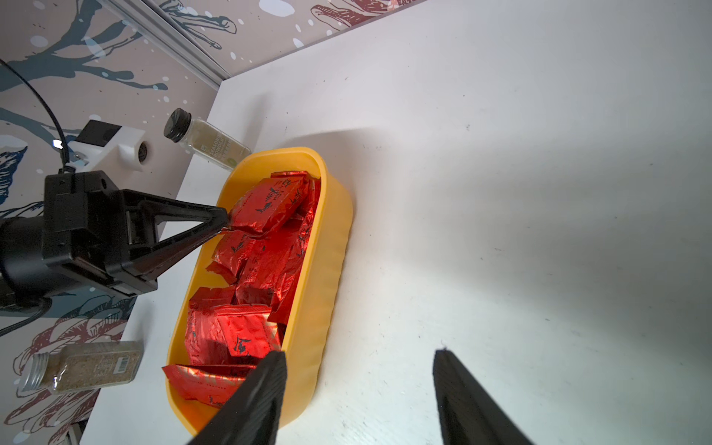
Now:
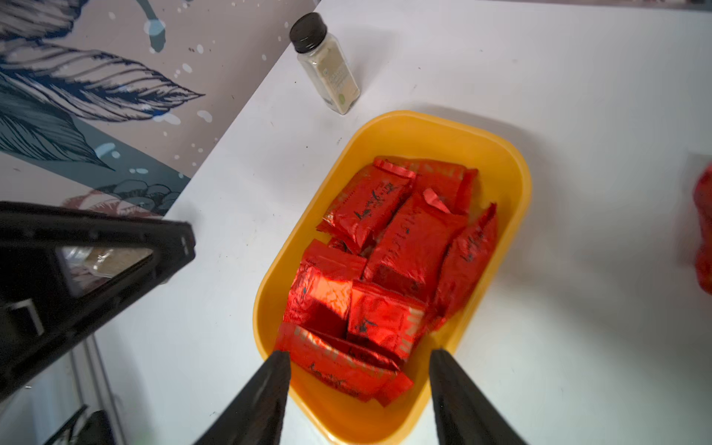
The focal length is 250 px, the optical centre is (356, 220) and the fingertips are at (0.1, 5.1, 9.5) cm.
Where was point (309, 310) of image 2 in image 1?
[203, 350]
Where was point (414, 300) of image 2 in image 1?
[261, 306]
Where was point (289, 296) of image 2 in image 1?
[186, 344]
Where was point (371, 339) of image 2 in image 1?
[251, 354]
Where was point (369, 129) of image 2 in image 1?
[233, 178]
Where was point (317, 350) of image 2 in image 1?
[202, 382]
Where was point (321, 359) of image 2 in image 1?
[209, 388]
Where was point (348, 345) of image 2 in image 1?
[229, 367]
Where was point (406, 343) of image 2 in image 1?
[276, 346]
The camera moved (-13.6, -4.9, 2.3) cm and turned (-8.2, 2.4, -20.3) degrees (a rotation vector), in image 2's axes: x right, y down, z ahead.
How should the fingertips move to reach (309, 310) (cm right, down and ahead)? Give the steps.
In image 1: (203, 350)
Lens distortion: small
Corrected for the turn = (203, 350) rotated by (8.2, -2.4, 20.3) degrees = (167, 251)
Shift in x = 167 − 309 = -142 px
Pixels from centre = 167 − 356 = -189 px
Depth = (focal length × move right − pixels from centre × move ahead) ÷ shift = (250 × (-13.6) − (-189) × 2.3) ÷ (-142) = (-3400 − (-434.7)) ÷ (-142) = -2965.3 ÷ (-142) = 20.9 cm
Right of the camera ≈ -3.9 cm
Down from the camera ≈ 7.0 cm
From the fingertips = (right, down, depth) − fingertips = (-3.9, 7.0, 20.9) − (0.1, 5.1, 9.5) = (-4.0, 1.9, 11.4) cm
Would the fingertips close on that exact spot? no
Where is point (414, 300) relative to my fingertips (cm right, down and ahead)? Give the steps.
In image 1: (261, 306)
Lens distortion: small
Corrected for the turn = (261, 306) rotated by (8.2, -2.4, 20.3) degrees = (234, 230)
Shift in x = 234 − 414 = -180 px
Pixels from centre = 234 − 356 = -122 px
Depth = (focal length × move right − pixels from centre × move ahead) ÷ shift = (250 × (-13.6) − (-122) × 2.3) ÷ (-180) = (-3400 − (-280.6)) ÷ (-180) = -3119.4 ÷ (-180) = 17.3 cm
Right of the camera ≈ 4.0 cm
Down from the camera ≈ 5.2 cm
From the fingertips = (right, down, depth) − fingertips = (4.0, 5.2, 17.3) − (0.1, 5.1, 9.5) = (3.9, 0.1, 7.8) cm
Would the fingertips close on that exact spot? no
